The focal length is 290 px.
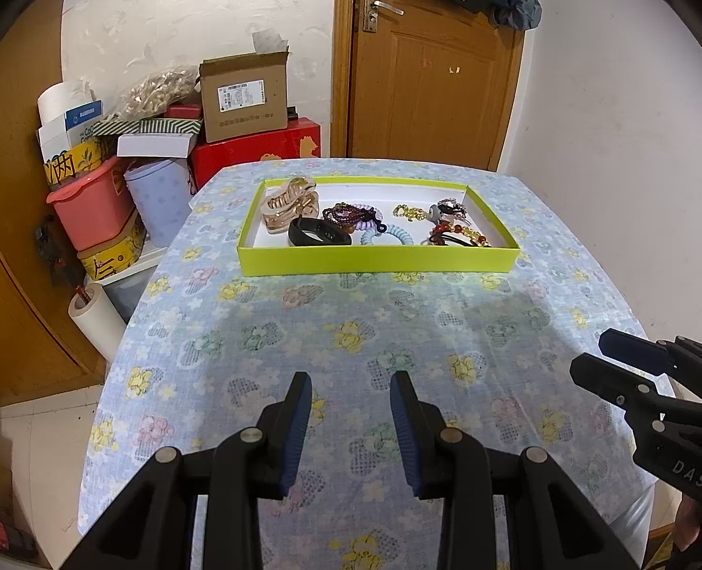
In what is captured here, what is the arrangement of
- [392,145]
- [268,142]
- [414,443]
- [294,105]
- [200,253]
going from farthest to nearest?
[392,145], [294,105], [268,142], [200,253], [414,443]

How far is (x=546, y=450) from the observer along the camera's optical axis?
146 mm

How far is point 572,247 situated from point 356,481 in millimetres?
428

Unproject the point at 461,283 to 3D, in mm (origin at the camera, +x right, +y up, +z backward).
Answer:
(106, 2, -267)

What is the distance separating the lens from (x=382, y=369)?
197mm

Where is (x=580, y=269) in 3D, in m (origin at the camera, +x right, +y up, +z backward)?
(0.313, 0.027, -0.306)

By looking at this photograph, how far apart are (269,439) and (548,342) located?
25.1cm

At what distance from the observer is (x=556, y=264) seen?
1.009 feet

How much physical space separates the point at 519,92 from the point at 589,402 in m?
1.521

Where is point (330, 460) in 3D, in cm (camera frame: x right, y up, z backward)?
(-1.2, -10.3, -14.9)

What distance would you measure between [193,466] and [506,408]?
0.197m

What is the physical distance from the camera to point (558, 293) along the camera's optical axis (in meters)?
0.267

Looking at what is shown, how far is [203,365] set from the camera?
0.621 ft

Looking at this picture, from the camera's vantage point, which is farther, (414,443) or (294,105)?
(294,105)

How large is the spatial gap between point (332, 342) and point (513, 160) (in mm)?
1594

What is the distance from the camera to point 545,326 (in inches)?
9.09

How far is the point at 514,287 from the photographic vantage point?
26.8 cm

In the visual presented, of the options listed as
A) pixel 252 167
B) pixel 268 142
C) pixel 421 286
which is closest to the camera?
pixel 421 286

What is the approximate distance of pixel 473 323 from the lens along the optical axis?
0.757ft

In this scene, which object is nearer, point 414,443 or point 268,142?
point 414,443

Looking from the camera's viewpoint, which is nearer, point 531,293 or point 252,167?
point 531,293

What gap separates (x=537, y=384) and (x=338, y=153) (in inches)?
40.95

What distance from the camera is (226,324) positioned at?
8.58 inches
